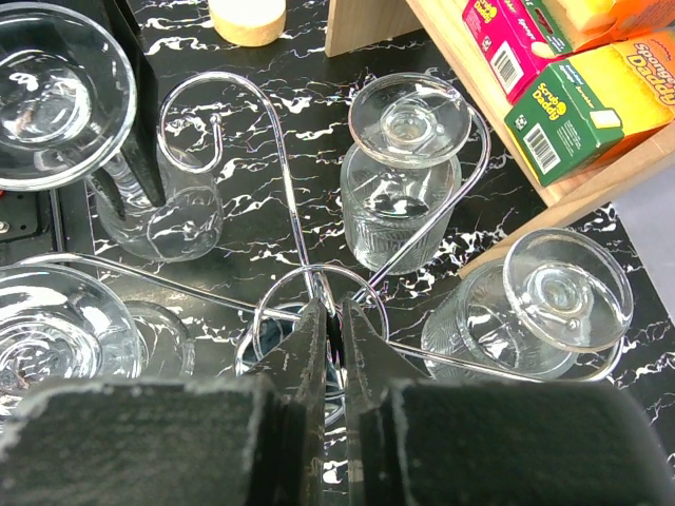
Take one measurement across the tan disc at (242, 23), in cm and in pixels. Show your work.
True size ≈ 9.9 cm
Opposite edges: (214, 23), (284, 23)
Size in pixels = 284 - 214 = 70 px
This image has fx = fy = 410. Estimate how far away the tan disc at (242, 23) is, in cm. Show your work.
Depth = focal length * true size / size in pixels = 410 * 9.9 / 70 = 58.0 cm
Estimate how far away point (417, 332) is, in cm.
51.1
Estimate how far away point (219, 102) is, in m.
0.572
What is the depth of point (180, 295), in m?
0.485
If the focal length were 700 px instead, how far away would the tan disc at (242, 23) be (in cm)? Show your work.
Depth = focal length * true size / size in pixels = 700 * 9.9 / 70 = 99.0 cm
